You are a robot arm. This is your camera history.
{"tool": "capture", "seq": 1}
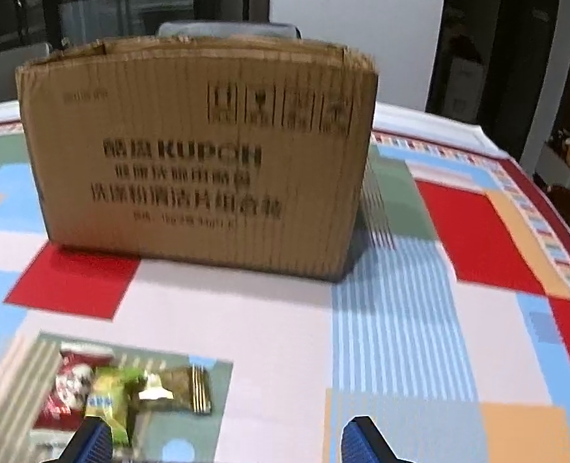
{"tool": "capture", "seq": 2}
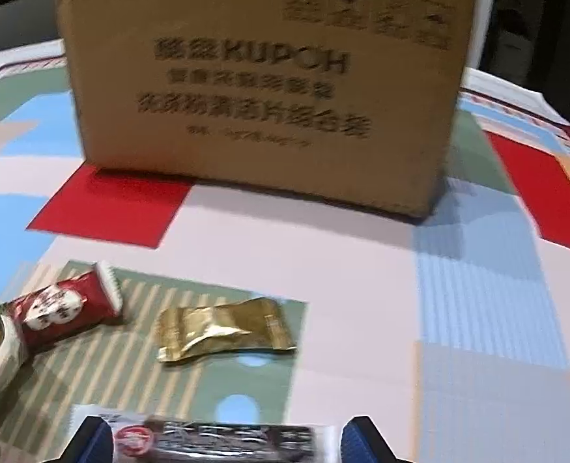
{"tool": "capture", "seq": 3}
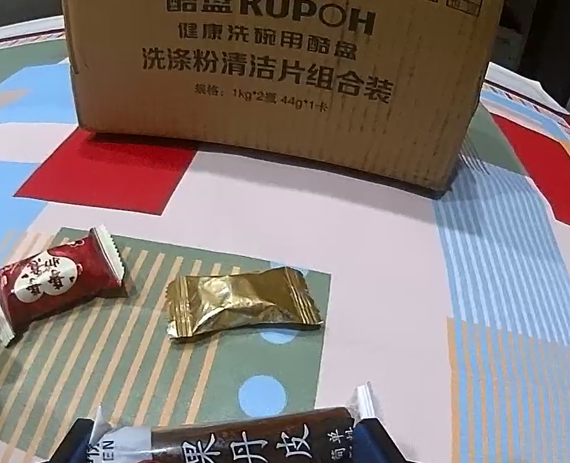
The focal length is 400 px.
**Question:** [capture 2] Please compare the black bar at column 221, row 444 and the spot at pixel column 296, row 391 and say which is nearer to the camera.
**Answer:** black bar at column 221, row 444

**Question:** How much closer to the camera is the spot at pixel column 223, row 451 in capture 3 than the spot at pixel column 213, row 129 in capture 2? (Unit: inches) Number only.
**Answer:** 5.3

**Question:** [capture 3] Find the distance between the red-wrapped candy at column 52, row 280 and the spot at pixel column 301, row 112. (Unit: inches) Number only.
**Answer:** 5.8

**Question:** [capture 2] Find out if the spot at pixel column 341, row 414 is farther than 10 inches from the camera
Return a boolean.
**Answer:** false

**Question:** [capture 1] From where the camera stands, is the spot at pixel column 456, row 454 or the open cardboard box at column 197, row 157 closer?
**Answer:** spot at pixel column 456, row 454

